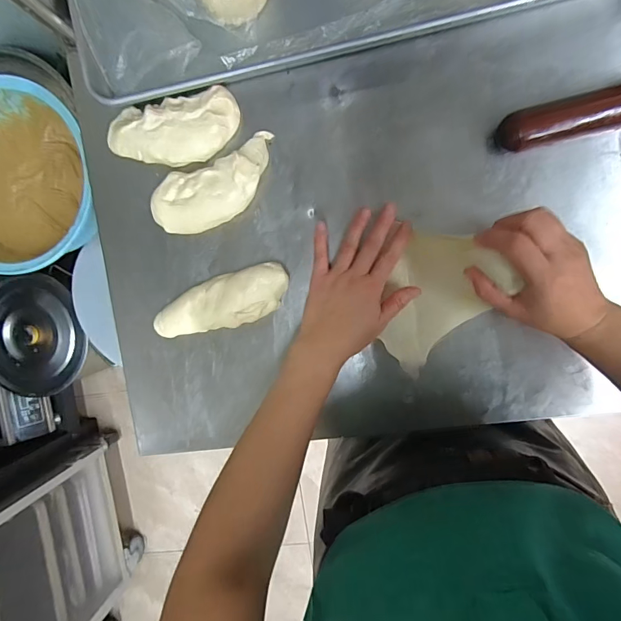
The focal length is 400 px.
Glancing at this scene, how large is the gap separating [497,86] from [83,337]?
1.01 m

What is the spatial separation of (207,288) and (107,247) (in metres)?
0.14

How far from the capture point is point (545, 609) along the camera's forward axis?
7.13 inches

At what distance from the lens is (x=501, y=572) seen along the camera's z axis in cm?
21.1

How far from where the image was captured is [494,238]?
0.34 meters

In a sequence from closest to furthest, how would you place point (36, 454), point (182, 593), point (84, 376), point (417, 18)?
point (182, 593) < point (417, 18) < point (36, 454) < point (84, 376)

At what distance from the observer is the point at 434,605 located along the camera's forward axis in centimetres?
20.1

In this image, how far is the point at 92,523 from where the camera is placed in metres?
1.28

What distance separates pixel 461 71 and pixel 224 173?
0.27 m

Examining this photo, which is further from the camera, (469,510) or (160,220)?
(160,220)

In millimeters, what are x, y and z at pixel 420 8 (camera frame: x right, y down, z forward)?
(110, -304, 406)

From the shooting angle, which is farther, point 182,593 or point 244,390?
point 244,390

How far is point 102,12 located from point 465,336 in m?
0.52

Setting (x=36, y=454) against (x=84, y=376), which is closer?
(x=36, y=454)

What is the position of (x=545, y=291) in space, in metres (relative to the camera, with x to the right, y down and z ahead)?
(0.193, -0.015, 0.330)

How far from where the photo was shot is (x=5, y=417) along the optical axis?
1192mm

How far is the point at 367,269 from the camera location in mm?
429

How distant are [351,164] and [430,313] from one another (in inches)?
7.36

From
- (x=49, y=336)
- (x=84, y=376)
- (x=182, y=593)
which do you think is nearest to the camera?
(x=182, y=593)

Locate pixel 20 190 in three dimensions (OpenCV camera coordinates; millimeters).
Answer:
(-614, -254, 853)

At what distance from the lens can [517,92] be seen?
420 mm

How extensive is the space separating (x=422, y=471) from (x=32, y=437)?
51.61 inches

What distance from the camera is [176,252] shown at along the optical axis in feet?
1.57
